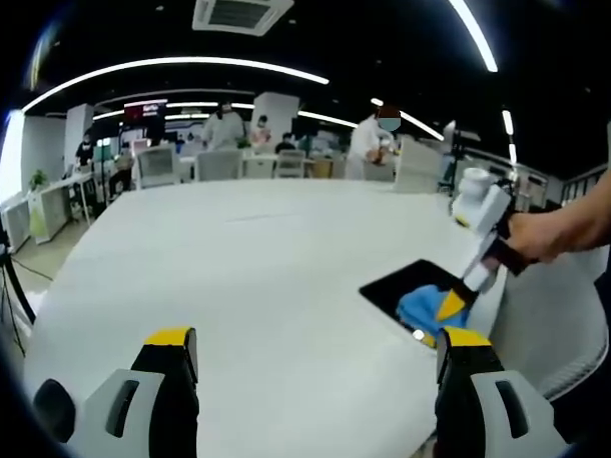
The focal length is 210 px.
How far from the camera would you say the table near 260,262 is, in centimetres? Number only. 36.9
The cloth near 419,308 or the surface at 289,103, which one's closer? cloth near 419,308
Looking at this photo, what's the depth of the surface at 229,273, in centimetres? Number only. 32.7
